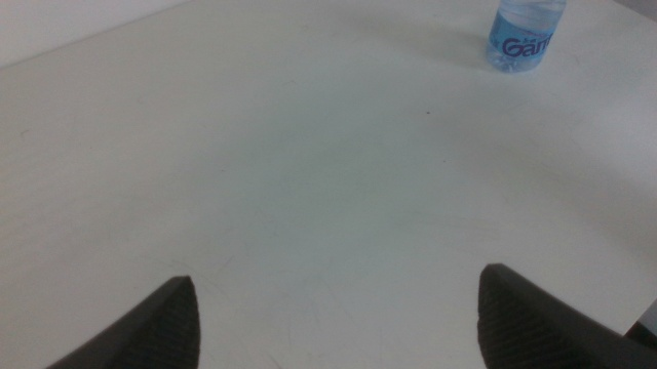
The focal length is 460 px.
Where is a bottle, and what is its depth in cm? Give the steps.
Pixel: (526, 22)
Edges: (494, 21), (549, 41)
Apparent size = √((549 - 494)² + (41 - 21)²) = 59 px
Actual size ≈ 6.0 cm
Distance from the camera = focal length × actual size / apparent size = 460 × 6.0 / 59 = 46.8 cm
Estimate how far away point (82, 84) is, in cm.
52.1
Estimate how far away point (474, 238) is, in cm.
39.5
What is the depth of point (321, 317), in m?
0.350
